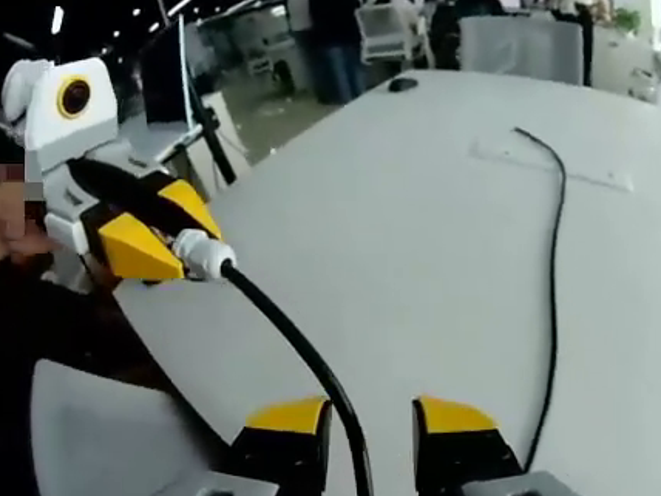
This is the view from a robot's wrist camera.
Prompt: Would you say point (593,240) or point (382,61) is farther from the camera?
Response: point (382,61)

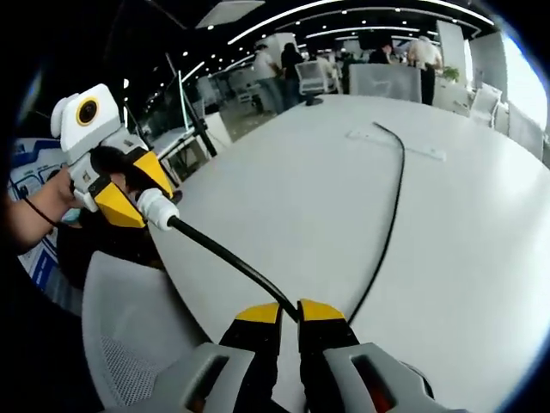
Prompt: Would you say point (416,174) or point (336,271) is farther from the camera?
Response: point (416,174)

